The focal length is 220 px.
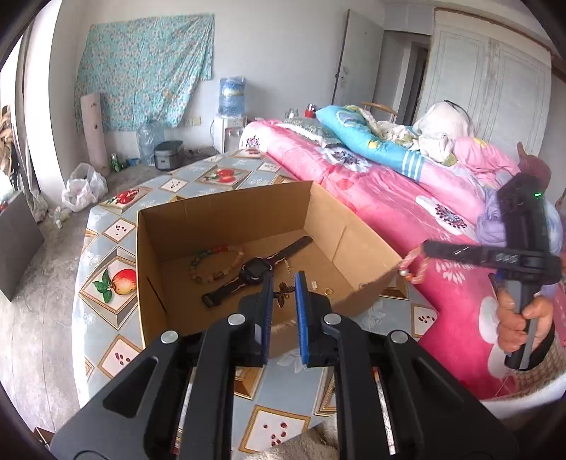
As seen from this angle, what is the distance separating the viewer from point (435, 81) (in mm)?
1740

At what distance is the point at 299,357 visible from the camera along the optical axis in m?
0.25

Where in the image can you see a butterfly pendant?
(283,292)

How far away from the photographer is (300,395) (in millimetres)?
206

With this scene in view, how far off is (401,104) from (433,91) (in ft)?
3.30

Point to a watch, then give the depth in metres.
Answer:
(256, 271), 0.338 metres

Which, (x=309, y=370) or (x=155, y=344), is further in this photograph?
(x=309, y=370)

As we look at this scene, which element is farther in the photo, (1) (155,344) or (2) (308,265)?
(2) (308,265)

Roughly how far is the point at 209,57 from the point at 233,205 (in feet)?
6.66

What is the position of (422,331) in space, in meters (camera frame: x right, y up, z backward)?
(0.234, -0.180, -0.280)

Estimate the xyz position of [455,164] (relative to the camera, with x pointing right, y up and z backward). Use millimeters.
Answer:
(780, 276, -739)

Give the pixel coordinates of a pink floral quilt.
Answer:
(407, 212)

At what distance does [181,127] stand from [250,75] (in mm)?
865

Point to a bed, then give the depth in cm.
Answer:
[371, 184], 61.0 cm

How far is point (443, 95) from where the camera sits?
5.646ft

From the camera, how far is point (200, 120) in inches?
74.50

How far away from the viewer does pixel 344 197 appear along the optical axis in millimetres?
563

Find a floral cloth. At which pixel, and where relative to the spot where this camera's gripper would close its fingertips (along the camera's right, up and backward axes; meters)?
(145,71), offset (-1.242, 1.408, -1.139)

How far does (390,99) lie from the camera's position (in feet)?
9.05

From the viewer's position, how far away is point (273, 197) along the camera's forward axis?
1.231 feet

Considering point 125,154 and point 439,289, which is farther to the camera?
point 125,154

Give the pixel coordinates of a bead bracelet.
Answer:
(216, 264)

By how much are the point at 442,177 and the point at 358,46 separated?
2.54m
